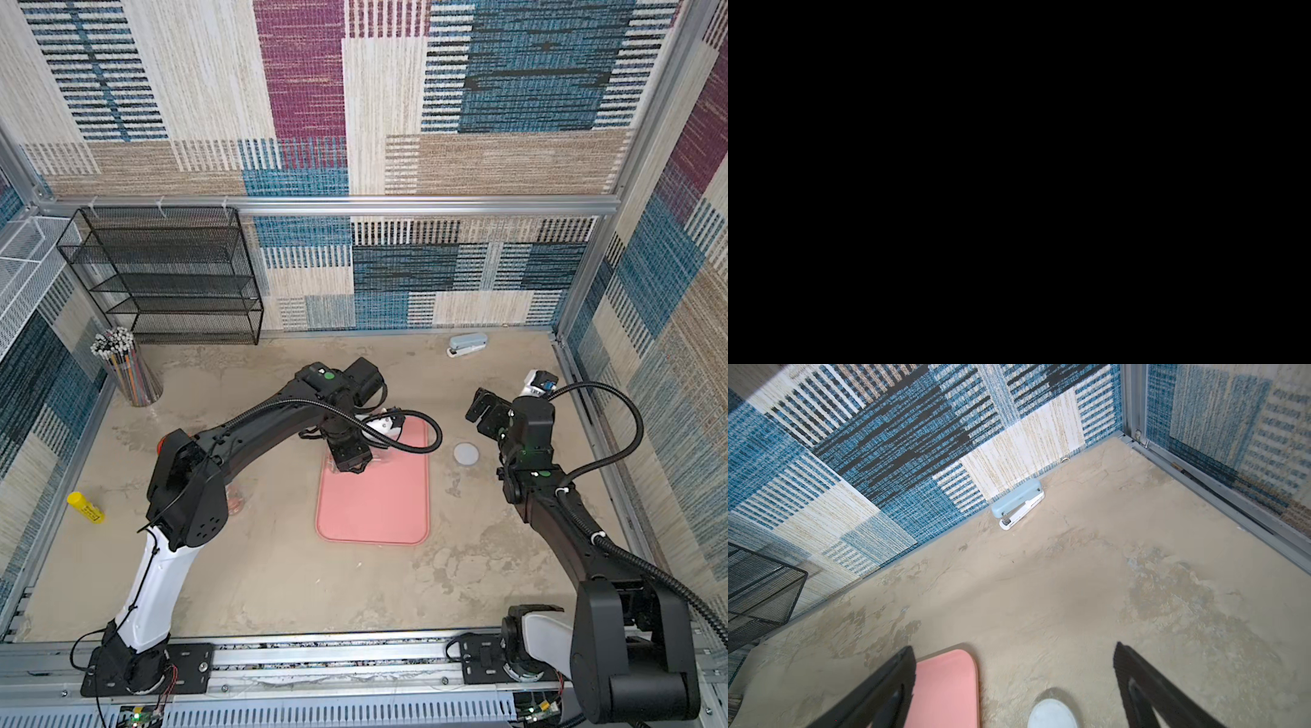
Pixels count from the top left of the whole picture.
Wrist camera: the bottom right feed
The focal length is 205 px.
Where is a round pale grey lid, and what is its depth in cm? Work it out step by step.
Location: (1053, 714)
Opposite edges: (1030, 713), (1072, 713)
Apparent size = 1072 − 1030 = 42 px
Real size ≈ 4.5 cm
Depth = focal length × real size ÷ apparent size = 205 × 4.5 ÷ 42 = 22.0 cm
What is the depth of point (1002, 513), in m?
0.387
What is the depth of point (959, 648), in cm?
31.1
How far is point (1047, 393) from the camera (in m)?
0.386
